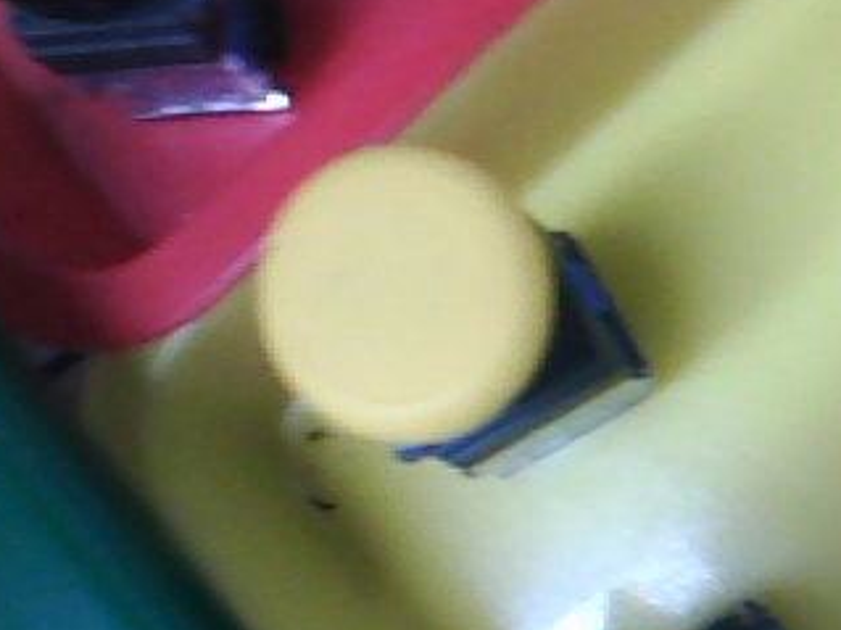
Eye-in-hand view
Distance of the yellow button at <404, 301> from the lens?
0.163m

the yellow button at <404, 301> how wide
0.039m

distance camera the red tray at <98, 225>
0.249m

